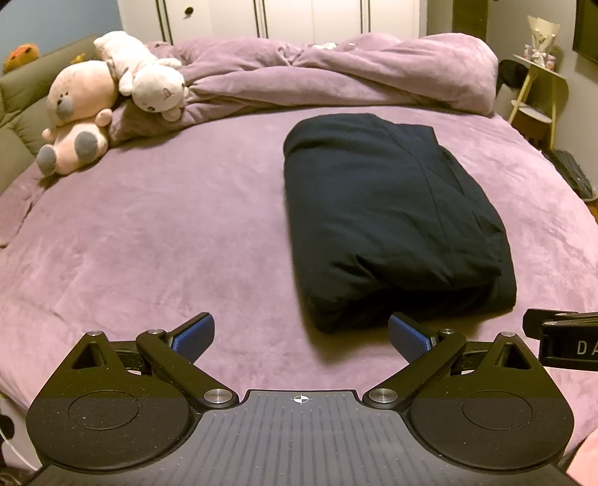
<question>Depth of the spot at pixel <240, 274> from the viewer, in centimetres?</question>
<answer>36.8cm</answer>
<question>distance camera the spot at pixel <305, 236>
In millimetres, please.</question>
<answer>297mm</answer>
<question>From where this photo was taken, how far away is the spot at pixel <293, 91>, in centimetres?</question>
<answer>72.4cm</answer>
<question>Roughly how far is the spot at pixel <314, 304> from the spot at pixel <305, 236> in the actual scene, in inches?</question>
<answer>3.0in</answer>
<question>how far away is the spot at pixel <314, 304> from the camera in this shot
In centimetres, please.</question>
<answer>25.8cm</answer>
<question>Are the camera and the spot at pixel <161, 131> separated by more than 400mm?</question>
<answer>yes</answer>
